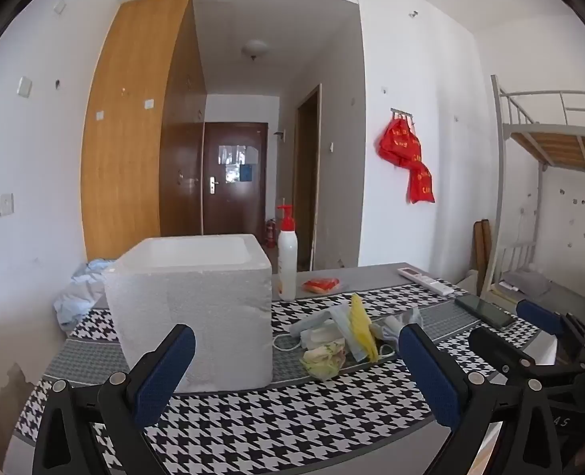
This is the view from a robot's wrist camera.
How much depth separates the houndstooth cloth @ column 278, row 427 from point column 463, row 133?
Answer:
146.3 cm.
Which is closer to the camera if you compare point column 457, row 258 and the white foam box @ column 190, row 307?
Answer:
The white foam box @ column 190, row 307.
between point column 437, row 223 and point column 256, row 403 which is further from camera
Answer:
Point column 437, row 223.
